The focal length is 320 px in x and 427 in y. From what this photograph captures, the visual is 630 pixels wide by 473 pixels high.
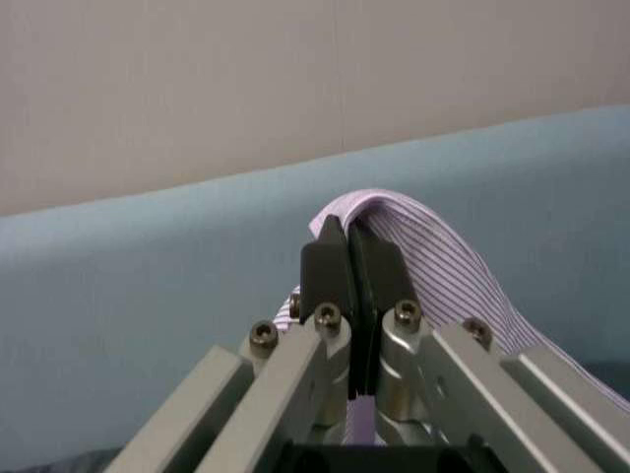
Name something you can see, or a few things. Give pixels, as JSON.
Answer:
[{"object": "striped cloth", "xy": [432, 251]}]

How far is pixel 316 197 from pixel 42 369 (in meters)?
0.61

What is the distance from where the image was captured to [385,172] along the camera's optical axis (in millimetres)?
551

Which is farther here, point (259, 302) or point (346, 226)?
point (259, 302)

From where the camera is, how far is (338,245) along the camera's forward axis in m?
0.13

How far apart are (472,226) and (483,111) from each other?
0.717 ft

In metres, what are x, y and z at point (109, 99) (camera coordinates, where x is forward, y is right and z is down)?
(0.620, -0.395, -0.204)

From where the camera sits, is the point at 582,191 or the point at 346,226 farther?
the point at 582,191

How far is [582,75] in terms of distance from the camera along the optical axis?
0.64m

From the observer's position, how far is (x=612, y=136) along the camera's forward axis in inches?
21.19

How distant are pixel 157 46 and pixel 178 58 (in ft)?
0.13

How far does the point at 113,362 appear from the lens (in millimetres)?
631

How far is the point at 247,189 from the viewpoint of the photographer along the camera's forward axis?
560mm

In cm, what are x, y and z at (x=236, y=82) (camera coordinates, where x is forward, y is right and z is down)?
(62.1, -14.6, -22.7)

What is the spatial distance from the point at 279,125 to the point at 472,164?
367mm

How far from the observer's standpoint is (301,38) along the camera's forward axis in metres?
0.60

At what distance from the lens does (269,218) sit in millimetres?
545
